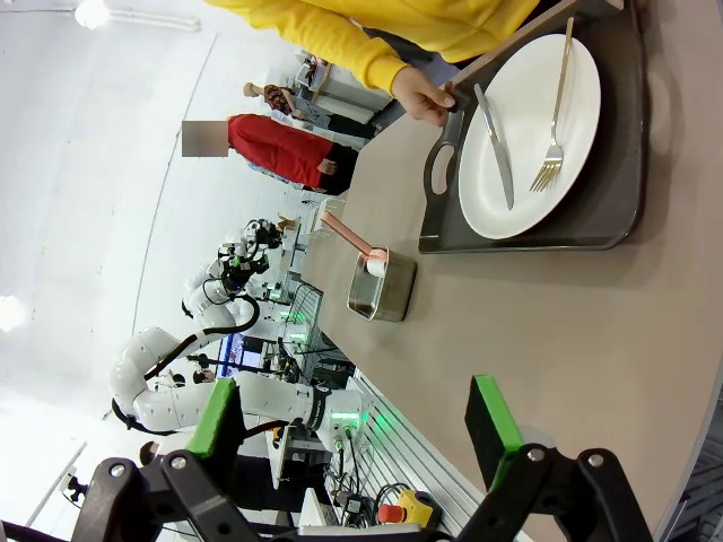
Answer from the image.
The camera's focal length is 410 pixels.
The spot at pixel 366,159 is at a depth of 120 cm.
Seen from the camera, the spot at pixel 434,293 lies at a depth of 60 cm.
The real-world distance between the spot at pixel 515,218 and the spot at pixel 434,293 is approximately 21 cm.
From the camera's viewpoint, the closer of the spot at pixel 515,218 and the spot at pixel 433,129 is the spot at pixel 515,218.
